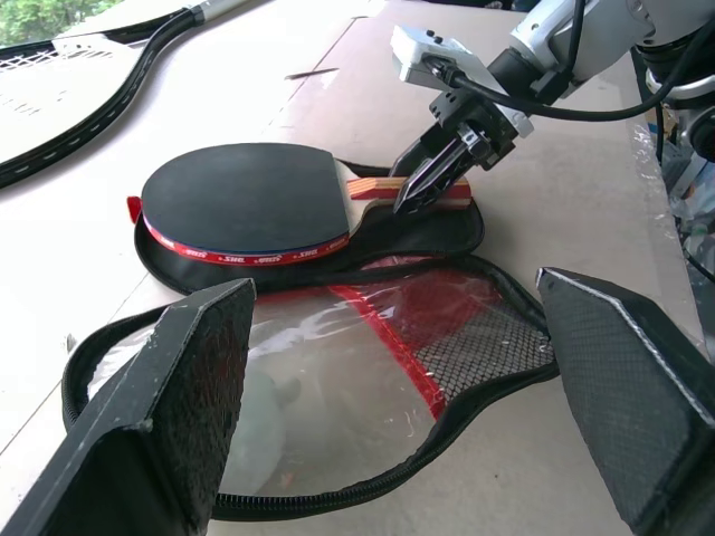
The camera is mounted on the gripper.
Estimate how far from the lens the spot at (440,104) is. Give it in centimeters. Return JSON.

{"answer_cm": 29.3}

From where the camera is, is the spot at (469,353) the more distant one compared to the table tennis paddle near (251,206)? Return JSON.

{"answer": false}

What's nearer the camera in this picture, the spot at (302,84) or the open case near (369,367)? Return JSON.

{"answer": "open case near (369,367)"}

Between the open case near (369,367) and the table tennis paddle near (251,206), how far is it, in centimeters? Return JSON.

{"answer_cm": 13.8}

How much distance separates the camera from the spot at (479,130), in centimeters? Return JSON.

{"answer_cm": 28.1}

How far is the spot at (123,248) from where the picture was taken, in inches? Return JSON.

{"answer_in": 12.9}

